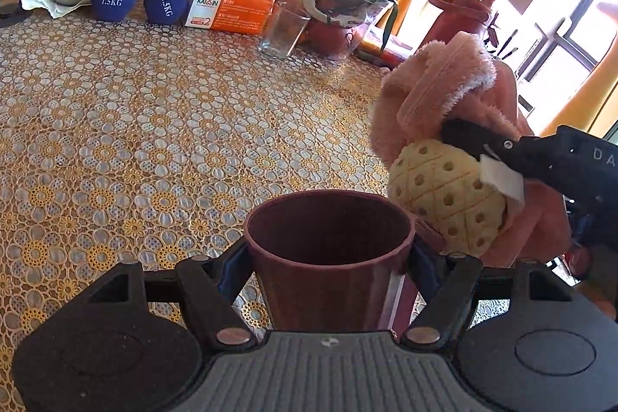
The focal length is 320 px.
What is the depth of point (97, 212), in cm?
17.8
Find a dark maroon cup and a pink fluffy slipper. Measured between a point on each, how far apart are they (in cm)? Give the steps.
Dark maroon cup: pixel (327, 234), depth ≈ 14.8 cm
Pink fluffy slipper: pixel (444, 91), depth ≈ 15.7 cm
Offset in the image plane ≈ 9.2 cm
Depth offset = 15.7 − 14.8 = 0.9 cm
Total distance = √(offset in the image plane² + depth offset²) = √(9.2² + 0.9²) = 9.2 cm
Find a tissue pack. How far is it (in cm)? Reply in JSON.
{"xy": [229, 1], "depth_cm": 40.8}
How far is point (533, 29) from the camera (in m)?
2.077
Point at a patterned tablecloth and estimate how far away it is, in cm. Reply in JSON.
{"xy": [138, 134], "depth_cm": 24.2}
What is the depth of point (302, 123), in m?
0.370
